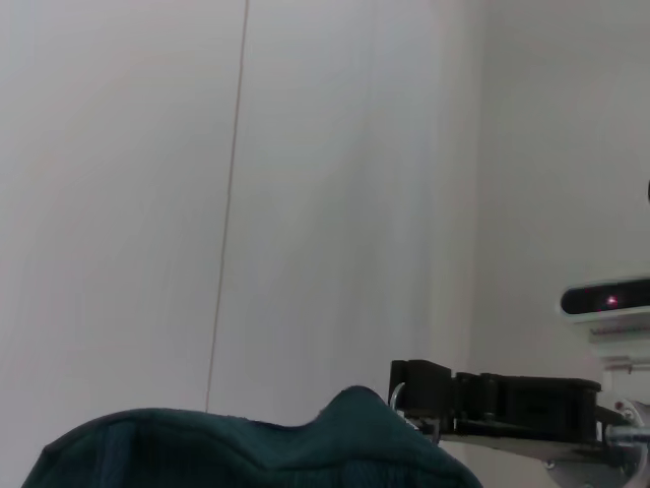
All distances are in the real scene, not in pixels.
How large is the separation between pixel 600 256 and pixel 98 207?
54.44 inches

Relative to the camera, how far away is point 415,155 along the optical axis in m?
1.239

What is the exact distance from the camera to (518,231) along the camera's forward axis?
1.658 m

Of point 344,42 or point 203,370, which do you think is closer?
point 203,370

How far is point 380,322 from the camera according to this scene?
1076mm

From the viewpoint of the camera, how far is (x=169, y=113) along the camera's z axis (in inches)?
23.48

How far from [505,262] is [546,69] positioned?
1.794 ft

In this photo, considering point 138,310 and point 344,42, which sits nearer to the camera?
point 138,310

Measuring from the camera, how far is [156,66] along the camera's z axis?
1.911 feet

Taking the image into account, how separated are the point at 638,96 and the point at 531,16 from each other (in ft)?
1.217

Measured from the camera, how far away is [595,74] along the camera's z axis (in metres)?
1.660

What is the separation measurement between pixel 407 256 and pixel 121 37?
768 millimetres

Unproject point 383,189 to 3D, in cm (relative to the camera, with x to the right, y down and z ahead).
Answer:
(11.4, -10.0, 108.2)

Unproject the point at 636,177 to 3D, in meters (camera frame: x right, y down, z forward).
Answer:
(0.802, -0.175, 1.577)

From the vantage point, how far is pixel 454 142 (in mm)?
1494

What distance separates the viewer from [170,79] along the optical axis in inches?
23.55

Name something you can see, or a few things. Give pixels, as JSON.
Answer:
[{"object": "sensor bar", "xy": [606, 299]}]

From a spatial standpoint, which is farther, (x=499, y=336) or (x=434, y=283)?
(x=499, y=336)
